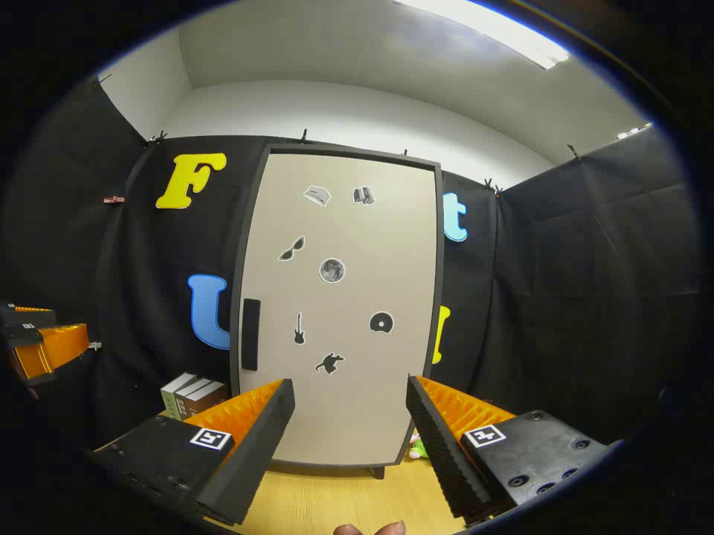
**Checking: how far is the black vertical handle seen at <250, 334> from point <469, 349> in centimeters?**
117.7 cm

**Say the depth of point <469, 349>. In centimeters, please.**
114.6 cm

**What's the depth to the black vertical handle seen at <250, 334> in centimeters?**
38.7 cm

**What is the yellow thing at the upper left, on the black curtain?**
It is a large yellow letter F.

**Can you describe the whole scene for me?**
A beige panel with a dark frame stands upright in front of black curtains, decorated with several small black, white and grey stickers. Large colorful letters hang on the curtains on either side, and a few books sit at the lower left. The orange and black fingers of a gripper reach in from the bottom, over a light wood-colored surface.

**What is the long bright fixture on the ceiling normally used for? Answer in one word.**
Lighting

